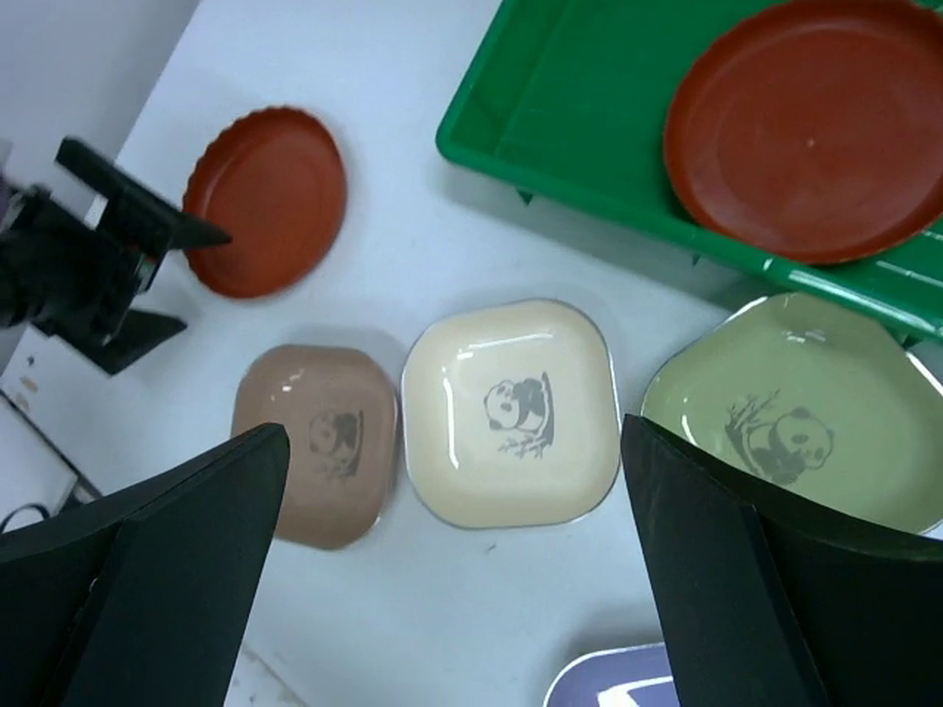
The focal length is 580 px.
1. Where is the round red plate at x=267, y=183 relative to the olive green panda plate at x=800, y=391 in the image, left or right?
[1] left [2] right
1
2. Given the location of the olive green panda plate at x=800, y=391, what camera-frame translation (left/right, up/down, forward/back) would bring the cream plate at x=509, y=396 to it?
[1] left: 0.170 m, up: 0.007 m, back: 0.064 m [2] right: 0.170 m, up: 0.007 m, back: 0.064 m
2
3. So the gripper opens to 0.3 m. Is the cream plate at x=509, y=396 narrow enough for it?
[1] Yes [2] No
1
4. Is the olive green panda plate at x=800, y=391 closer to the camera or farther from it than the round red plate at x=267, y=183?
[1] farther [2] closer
2
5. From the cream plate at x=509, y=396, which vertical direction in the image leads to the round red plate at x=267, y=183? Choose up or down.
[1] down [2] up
2
